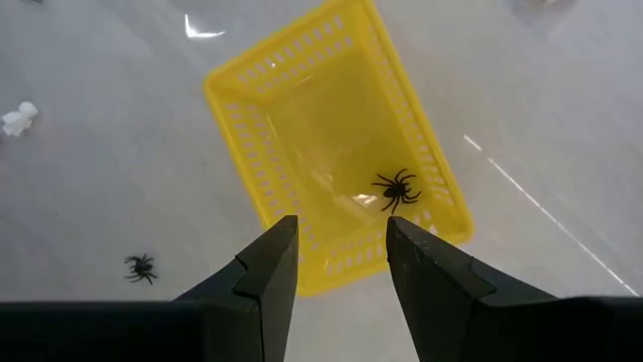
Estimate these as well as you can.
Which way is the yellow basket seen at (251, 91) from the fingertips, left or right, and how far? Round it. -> 6 centimeters to the left.
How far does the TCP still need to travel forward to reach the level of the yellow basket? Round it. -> 14 centimeters.
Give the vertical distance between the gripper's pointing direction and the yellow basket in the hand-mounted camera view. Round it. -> 3 centimeters up.
